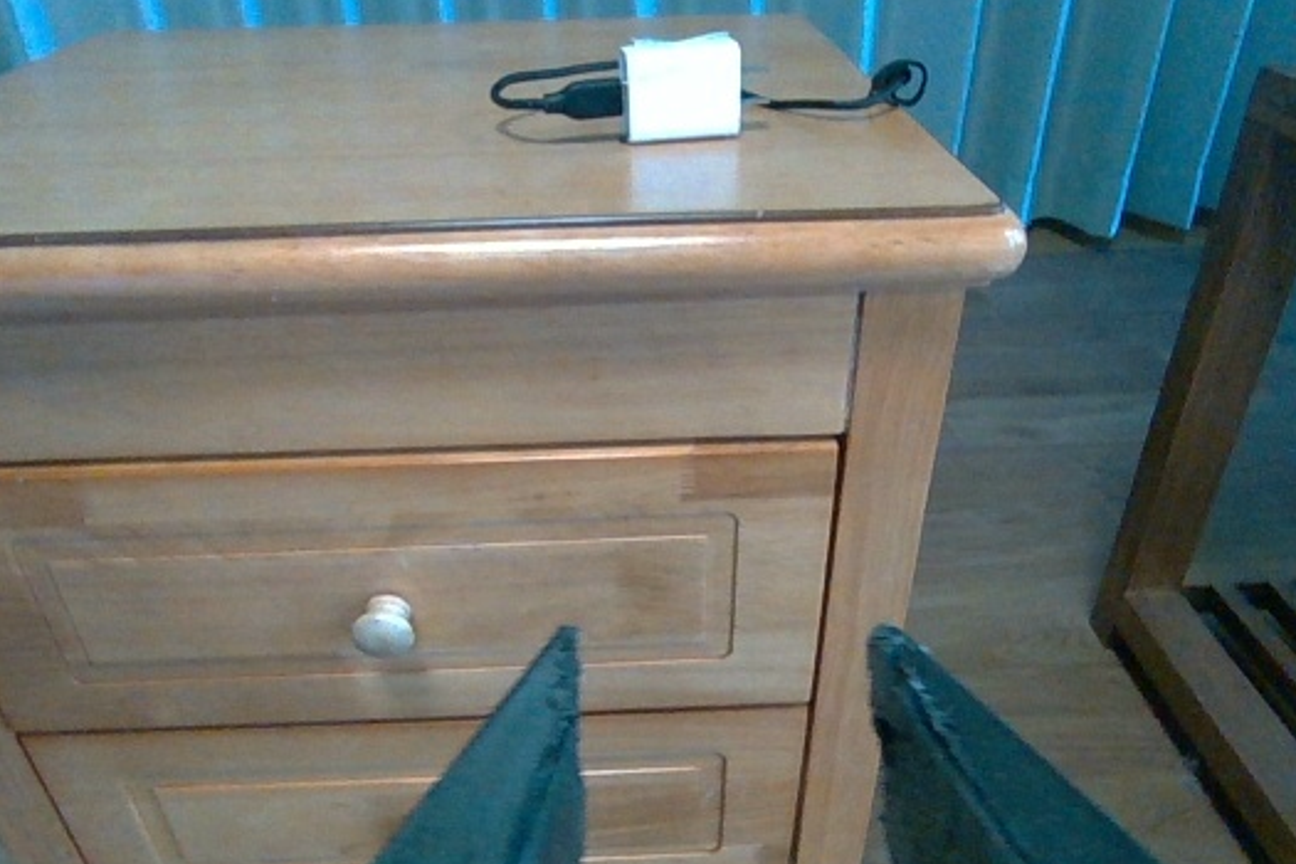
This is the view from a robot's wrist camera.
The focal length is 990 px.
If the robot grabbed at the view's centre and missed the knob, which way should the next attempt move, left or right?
Left
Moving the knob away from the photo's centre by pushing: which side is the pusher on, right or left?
Right
